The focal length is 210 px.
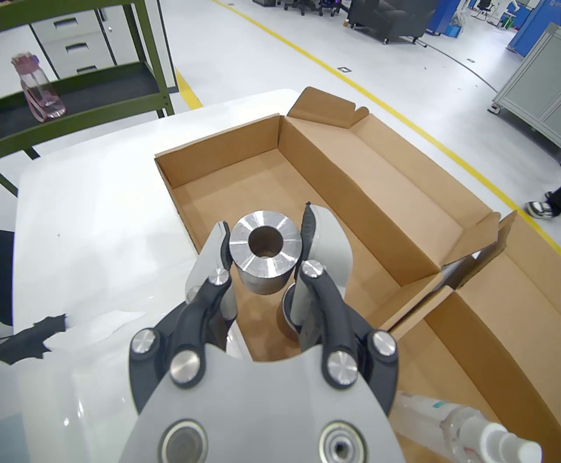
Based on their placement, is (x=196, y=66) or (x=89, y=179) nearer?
(x=89, y=179)

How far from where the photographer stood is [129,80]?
31.77 inches

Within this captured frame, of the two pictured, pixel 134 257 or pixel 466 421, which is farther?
pixel 134 257

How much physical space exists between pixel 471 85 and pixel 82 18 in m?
3.46

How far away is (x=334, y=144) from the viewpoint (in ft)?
1.12

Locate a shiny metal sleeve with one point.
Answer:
[266, 254]

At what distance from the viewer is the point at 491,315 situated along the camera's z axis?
21.0 centimetres

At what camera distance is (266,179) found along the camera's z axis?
350mm

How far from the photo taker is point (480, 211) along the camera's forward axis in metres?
0.35

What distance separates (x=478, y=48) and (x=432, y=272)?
478.4 centimetres

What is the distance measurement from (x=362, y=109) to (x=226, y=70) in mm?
1851

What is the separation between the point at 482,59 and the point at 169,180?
4342mm

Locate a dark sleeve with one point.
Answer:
[290,305]

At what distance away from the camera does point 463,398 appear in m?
0.22

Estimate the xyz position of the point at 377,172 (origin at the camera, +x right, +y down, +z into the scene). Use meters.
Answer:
(0.162, -0.099, 0.351)

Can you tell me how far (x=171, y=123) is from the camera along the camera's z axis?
410 mm

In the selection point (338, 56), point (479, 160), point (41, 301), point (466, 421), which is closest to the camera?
point (466, 421)

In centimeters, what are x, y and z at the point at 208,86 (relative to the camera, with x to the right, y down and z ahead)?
(-58.8, -116.8, 158.7)

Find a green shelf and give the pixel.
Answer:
[87,83]

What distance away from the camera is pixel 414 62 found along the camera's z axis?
216.0 centimetres
